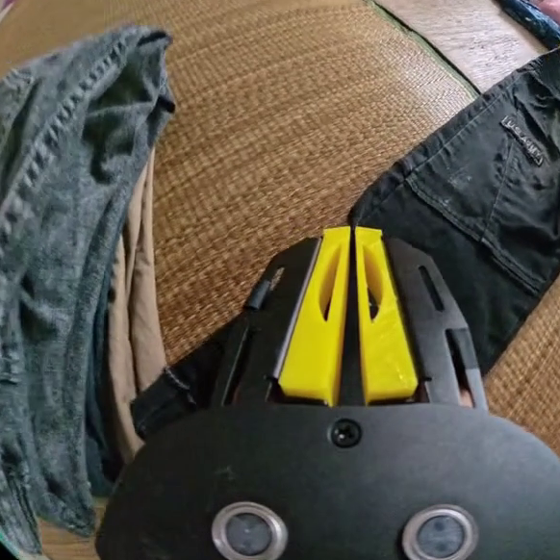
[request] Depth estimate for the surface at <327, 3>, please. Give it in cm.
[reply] Its depth is about 29.9 cm.
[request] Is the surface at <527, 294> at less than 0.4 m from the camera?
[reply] yes
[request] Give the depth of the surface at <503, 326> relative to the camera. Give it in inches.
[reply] Roughly 8.1 in from the viewpoint.
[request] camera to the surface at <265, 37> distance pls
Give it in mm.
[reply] Approximately 281 mm.
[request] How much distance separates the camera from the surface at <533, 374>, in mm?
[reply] Somewhere near 194 mm.
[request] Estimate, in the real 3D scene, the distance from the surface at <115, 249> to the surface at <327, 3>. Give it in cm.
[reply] Around 48.9 cm.
